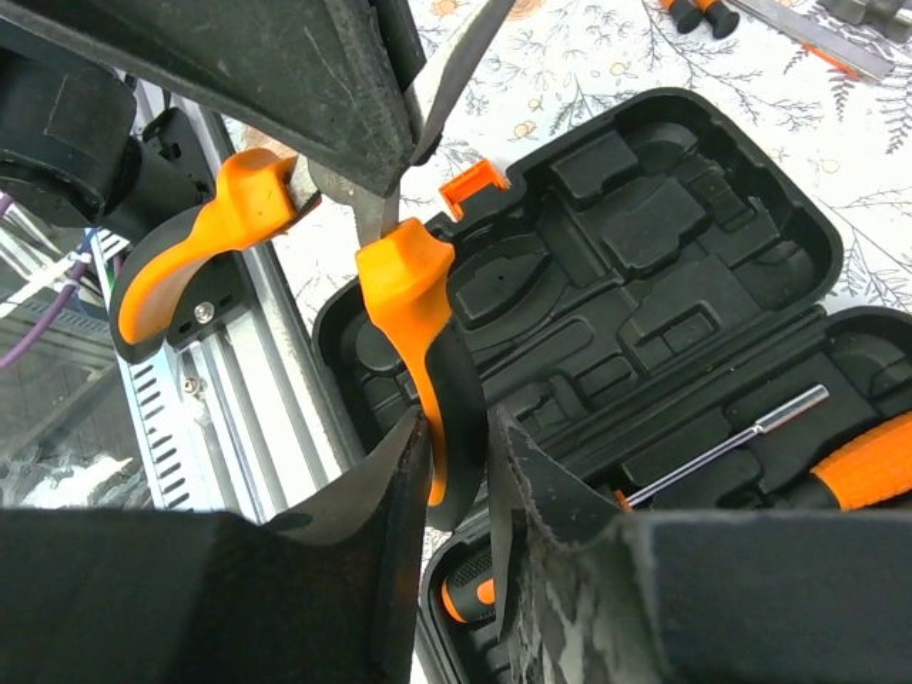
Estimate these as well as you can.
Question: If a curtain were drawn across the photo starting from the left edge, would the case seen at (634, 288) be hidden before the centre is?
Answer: No.

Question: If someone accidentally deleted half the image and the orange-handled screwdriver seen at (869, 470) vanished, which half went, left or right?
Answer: Right.

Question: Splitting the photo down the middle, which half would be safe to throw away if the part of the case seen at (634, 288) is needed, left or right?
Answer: Left.

